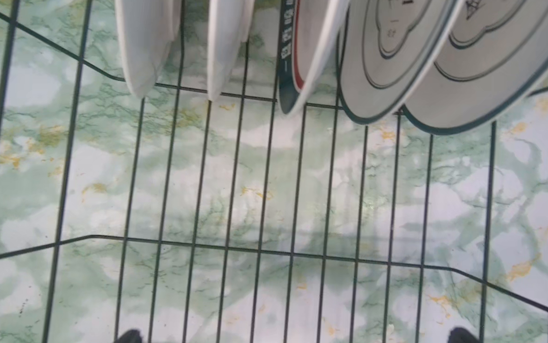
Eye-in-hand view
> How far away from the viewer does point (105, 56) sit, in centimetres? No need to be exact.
It's roughly 28 cm from the lens.
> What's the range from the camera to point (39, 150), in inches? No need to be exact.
The depth is 11 in.
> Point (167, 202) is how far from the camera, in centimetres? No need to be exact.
Close to 27 cm.
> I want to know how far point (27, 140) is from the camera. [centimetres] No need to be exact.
I'd say 28 cm.
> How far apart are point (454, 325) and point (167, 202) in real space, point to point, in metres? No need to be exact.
About 0.27 m, straight-line.
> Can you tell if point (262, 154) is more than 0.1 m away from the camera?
yes
